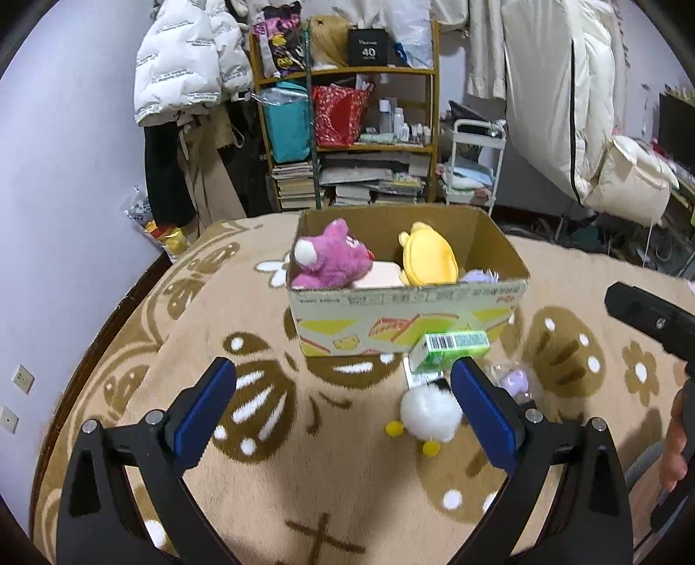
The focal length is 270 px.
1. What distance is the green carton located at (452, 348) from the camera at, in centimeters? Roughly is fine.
Its depth is about 24 centimeters.
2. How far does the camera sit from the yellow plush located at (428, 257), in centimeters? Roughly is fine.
I'd say 30 centimeters.
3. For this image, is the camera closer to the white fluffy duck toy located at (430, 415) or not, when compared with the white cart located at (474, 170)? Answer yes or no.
yes
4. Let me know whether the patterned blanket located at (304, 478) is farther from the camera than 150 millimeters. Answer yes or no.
yes
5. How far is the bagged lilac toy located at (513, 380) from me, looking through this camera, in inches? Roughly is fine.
Its depth is about 10 inches.
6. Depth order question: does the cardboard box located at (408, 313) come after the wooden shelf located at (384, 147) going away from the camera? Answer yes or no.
no
